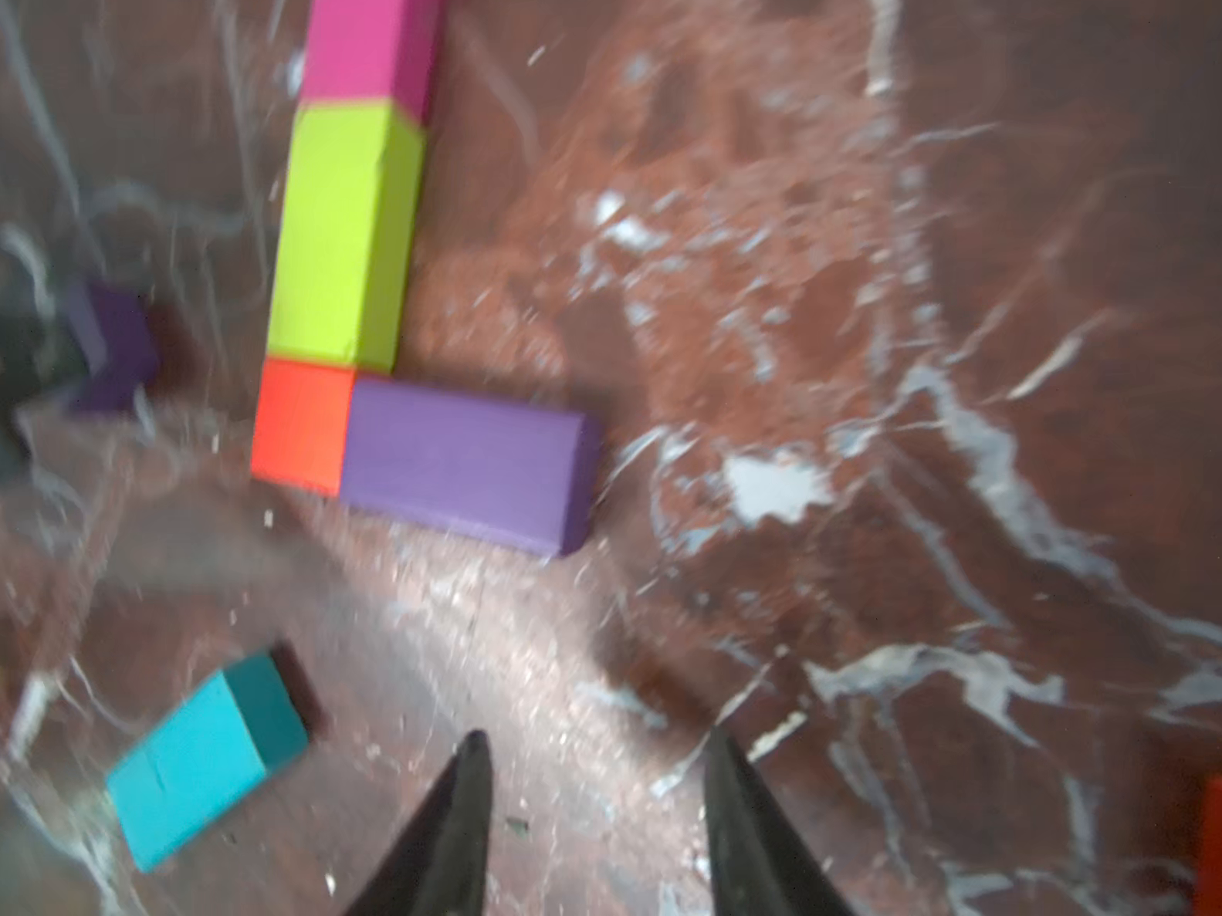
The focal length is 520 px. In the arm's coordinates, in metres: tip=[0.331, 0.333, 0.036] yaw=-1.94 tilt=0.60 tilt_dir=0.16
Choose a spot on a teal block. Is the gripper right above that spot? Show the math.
Teal block: at (233, 734)
Going straight down, the gripper lands at: (634, 697)
Offset right in the image ~ -0.107 m
Offset up in the image ~ -0.017 m
Image right, in the arm's axes = (cos(yaw), sin(yaw)) = (cos(-1.94), sin(-1.94)) = (-0.361, -0.933)
Image up, in the arm's axes = (-sin(yaw), cos(yaw)) = (0.933, -0.361)
Move = offset right * image right + offset up * image up = -0.107 * (-0.361, -0.933) + (-0.017) * (0.933, -0.361) = (0.023, 0.106) m
Goal = tip + move = (0.331, 0.333) + (0.023, 0.106) = (0.354, 0.439) m
Distance to move = sqrt(0.023**2 + 0.106**2) = 0.108 m
Lined up (within 0.02 m)? 0.108 >= 0.02, so no
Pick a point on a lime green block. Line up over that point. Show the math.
Lime green block: at (357, 142)
Going straight down, the gripper lands at: (634, 697)
Offset right in the image ~ -0.066 m
Offset up in the image ~ 0.123 m
Image right, in the arm's axes = (cos(yaw), sin(yaw)) = (cos(-1.94), sin(-1.94)) = (-0.361, -0.933)
Image up, in the arm's axes = (-sin(yaw), cos(yaw)) = (0.933, -0.361)
Move = offset right * image right + offset up * image up = -0.066 * (-0.361, -0.933) + 0.123 * (0.933, -0.361) = (0.139, 0.017) m
Goal = tip + move = (0.331, 0.333) + (0.139, 0.017) = (0.470, 0.350) m
Distance to move = sqrt(0.139**2 + 0.017**2) = 0.140 m
Already lined up (within 0.02 m)? 0.140 >= 0.02, so no
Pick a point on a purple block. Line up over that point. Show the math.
Purple block: at (465, 464)
Going straight down, the gripper lands at: (634, 697)
Offset right in the image ~ -0.035 m
Offset up in the image ~ 0.050 m
Image right, in the arm's axes = (cos(yaw), sin(yaw)) = (cos(-1.94), sin(-1.94)) = (-0.361, -0.933)
Image up, in the arm's axes = (-sin(yaw), cos(yaw)) = (0.933, -0.361)
Move = offset right * image right + offset up * image up = -0.035 * (-0.361, -0.933) + 0.050 * (0.933, -0.361) = (0.059, 0.015) m
Goal = tip + move = (0.331, 0.333) + (0.059, 0.015) = (0.390, 0.348) m
Distance to move = sqrt(0.059**2 + 0.015**2) = 0.061 m
Already lined up (within 0.02 m)? 0.061 >= 0.02, so no
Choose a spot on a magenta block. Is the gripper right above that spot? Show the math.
Magenta block: at (372, 30)
Going straight down, the gripper lands at: (634, 697)
Offset right in the image ~ -0.061 m
Offset up in the image ~ 0.149 m
Image right, in the arm's axes = (cos(yaw), sin(yaw)) = (cos(-1.94), sin(-1.94)) = (-0.361, -0.933)
Image up, in the arm's axes = (-sin(yaw), cos(yaw)) = (0.933, -0.361)
Move = offset right * image right + offset up * image up = -0.061 * (-0.361, -0.933) + 0.149 * (0.933, -0.361) = (0.161, 0.003) m
Goal = tip + move = (0.331, 0.333) + (0.161, 0.003) = (0.492, 0.336) m
Distance to move = sqrt(0.161**2 + 0.003**2) = 0.161 m
Lined up (within 0.02 m)? 0.161 >= 0.02, so no
